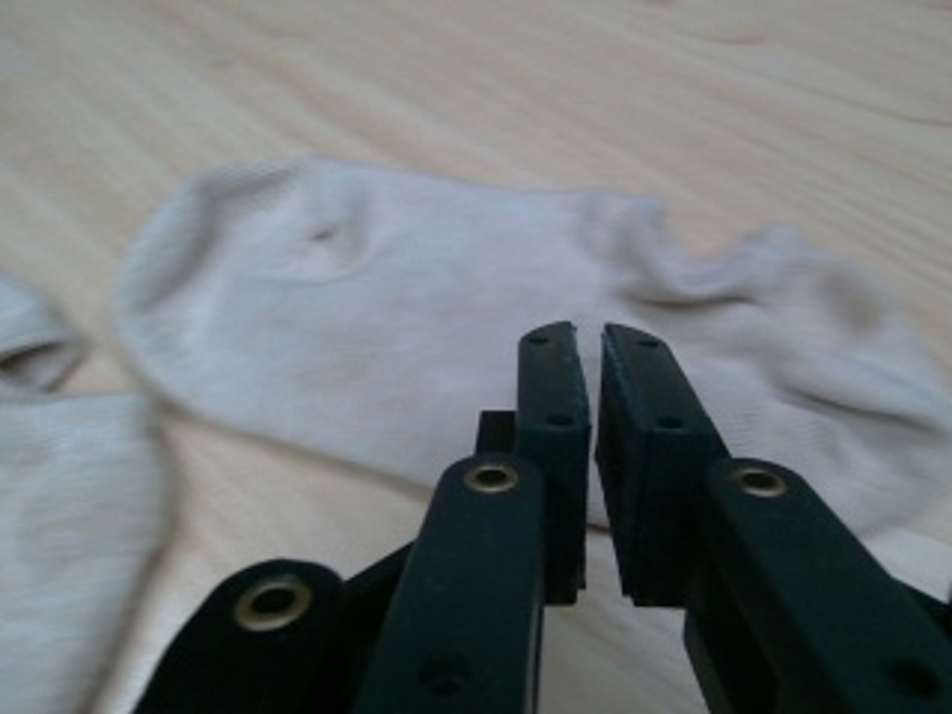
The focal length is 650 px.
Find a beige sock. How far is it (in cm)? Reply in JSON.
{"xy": [337, 287], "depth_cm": 15.2}
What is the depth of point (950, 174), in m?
0.177
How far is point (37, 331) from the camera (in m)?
0.137
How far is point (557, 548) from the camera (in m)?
0.073
